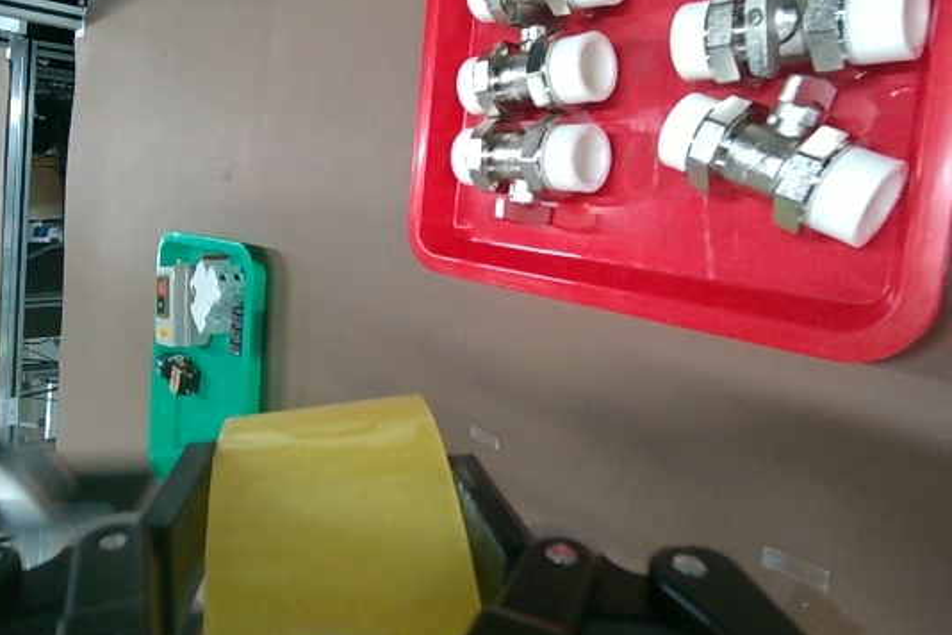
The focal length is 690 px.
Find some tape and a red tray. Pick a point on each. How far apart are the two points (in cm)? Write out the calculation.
Tape: pixel (336, 530), depth ≈ 12.9 cm
Red tray: pixel (653, 250), depth ≈ 40.1 cm
Offset in the image plane ≈ 17.1 cm
Depth offset = 40.1 - 12.9 = 27.2 cm
Straight-line distance = √(offset in the image plane² + depth offset²) = √(17.1² + 27.2²) = 32.1 cm
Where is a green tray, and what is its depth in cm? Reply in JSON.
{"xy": [229, 362], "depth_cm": 80.8}
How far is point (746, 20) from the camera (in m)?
0.300
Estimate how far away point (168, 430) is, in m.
0.923
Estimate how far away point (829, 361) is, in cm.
33.2
